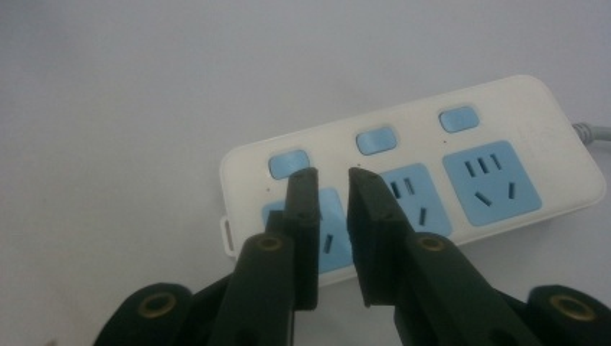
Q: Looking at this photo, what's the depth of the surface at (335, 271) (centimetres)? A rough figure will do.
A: About 13 cm from the camera.
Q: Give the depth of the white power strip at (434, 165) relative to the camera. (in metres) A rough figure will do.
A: I'd say 0.14 m.
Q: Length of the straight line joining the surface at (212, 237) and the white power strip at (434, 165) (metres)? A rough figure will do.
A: 0.11 m
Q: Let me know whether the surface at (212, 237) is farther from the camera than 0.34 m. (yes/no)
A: No
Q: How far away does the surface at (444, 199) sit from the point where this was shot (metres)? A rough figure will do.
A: About 0.14 m.
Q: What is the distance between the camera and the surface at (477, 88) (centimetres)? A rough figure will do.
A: Close to 15 cm.
